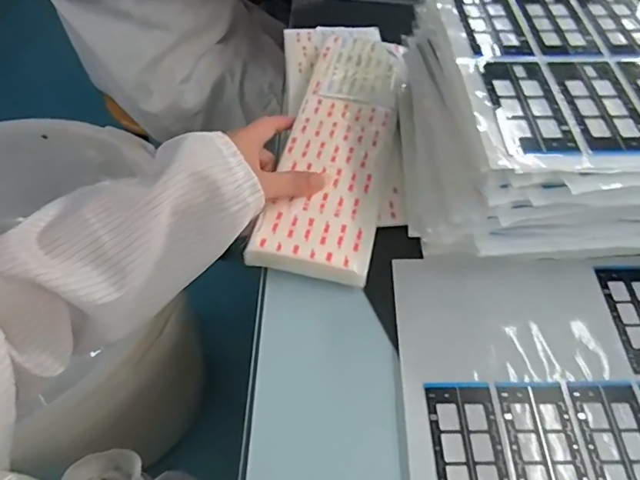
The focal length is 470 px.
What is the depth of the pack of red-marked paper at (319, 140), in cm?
43.6
